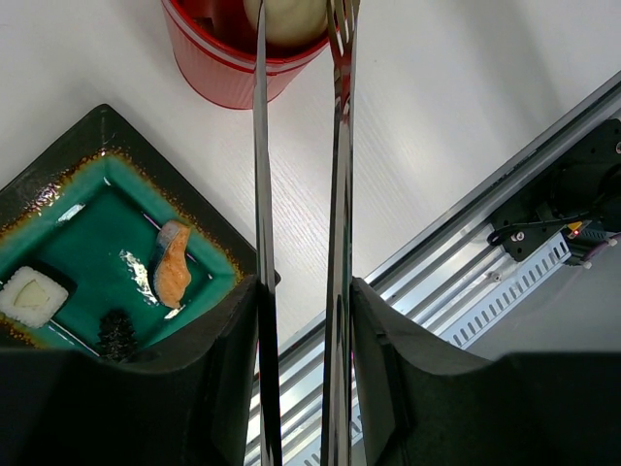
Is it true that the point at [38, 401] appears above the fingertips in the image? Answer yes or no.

No.

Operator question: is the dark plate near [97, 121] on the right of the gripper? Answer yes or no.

No.

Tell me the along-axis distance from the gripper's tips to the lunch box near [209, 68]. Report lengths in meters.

0.140 meters.

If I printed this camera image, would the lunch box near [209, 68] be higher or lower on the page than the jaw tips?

Higher.

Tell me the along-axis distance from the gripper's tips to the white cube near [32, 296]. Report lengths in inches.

2.6 inches.

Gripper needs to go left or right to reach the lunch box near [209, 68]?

Left.

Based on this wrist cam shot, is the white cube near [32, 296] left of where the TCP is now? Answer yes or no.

Yes.

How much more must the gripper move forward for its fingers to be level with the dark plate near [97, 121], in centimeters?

16.9 centimeters.

